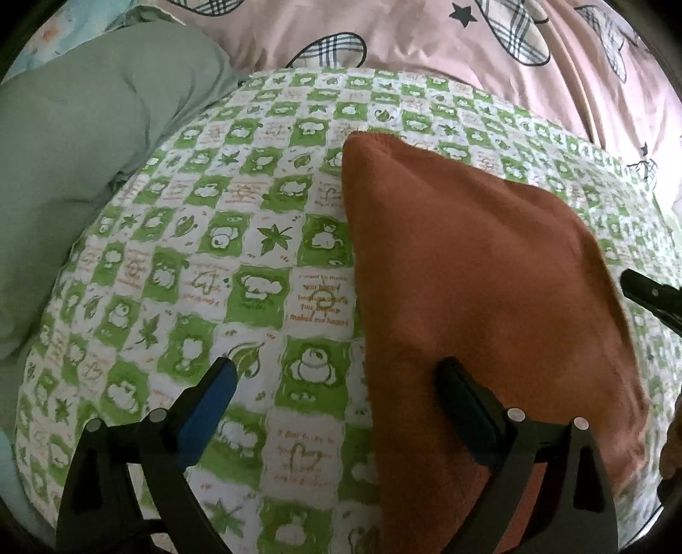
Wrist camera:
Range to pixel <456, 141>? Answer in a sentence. From the lens, pixel <456, 141> is about 10.1 in away.
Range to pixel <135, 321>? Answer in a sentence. From the lens, pixel <135, 321> is about 6.0 in away.
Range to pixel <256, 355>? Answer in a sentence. From the lens, pixel <256, 355> is about 5.8 in away.
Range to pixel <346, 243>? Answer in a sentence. From the lens, pixel <346, 243> is about 7.5 in away.
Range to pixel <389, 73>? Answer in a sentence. From the lens, pixel <389, 73> is about 12.5 in away.
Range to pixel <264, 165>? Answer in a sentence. From the lens, pixel <264, 165> is about 9.2 in away.
